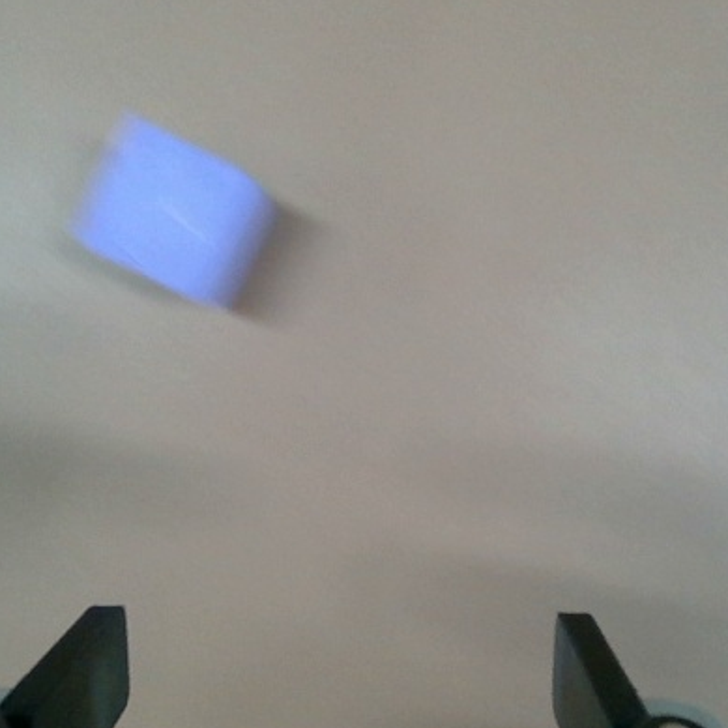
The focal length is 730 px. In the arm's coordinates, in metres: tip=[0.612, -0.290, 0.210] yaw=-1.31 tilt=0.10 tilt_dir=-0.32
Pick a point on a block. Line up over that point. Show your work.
Block: at (176, 216)
Spot straight below the gripper: (346, 493)
Gap right in the image ≈ -0.070 m
Gap up in the image ≈ 0.130 m
Image right, in the arm's axes = (cos(yaw), sin(yaw)) = (cos(-1.31), sin(-1.31)) = (0.258, -0.966)
Image up, in the arm's axes = (-sin(yaw), cos(yaw)) = (0.966, 0.258)
Move = gap right * image right + gap up * image up = -0.070 * (0.258, -0.966) + 0.130 * (0.966, 0.258) = (0.108, 0.101) m
New position = tip + move = (0.612, -0.290) + (0.108, 0.101) = (0.720, -0.189) m
Distance to move = sqrt(0.108^2 + 0.101^2) = 0.148 m
Lined up before moving (within 0.02 m)? 0.148 >= 0.02, so no
